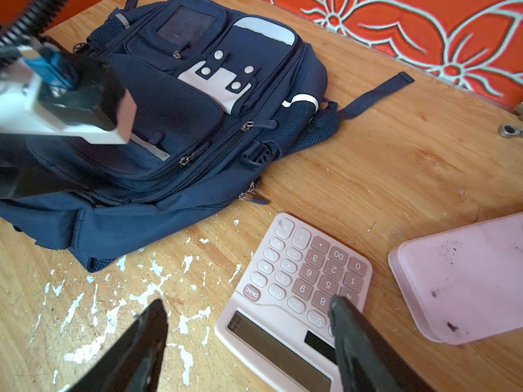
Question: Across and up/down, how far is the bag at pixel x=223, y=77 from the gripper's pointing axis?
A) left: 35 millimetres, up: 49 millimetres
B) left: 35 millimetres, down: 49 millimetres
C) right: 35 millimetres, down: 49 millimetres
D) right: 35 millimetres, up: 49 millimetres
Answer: A)

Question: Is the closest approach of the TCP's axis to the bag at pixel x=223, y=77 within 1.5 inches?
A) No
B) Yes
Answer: A)

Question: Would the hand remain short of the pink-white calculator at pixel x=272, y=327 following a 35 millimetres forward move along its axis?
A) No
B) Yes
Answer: B)

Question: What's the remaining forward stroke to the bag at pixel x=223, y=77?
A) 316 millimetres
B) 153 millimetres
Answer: A)

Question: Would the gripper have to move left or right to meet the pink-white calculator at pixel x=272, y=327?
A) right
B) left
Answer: A)

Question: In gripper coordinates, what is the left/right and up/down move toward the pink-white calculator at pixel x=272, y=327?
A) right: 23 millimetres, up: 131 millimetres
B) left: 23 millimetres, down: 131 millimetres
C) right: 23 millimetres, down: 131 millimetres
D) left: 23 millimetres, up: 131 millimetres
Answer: C)

